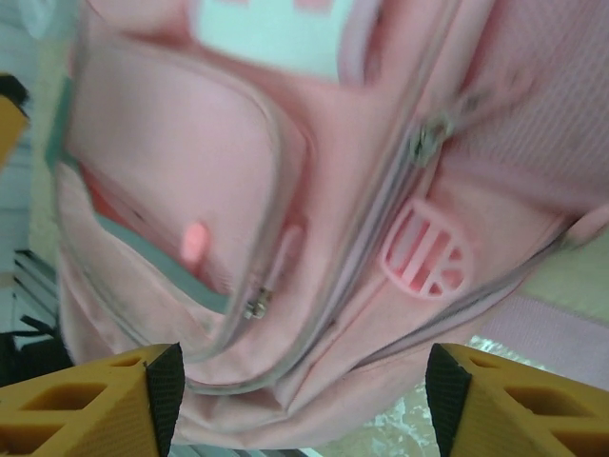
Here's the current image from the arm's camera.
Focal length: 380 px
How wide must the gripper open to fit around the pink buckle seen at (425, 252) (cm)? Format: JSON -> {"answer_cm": 3.5}
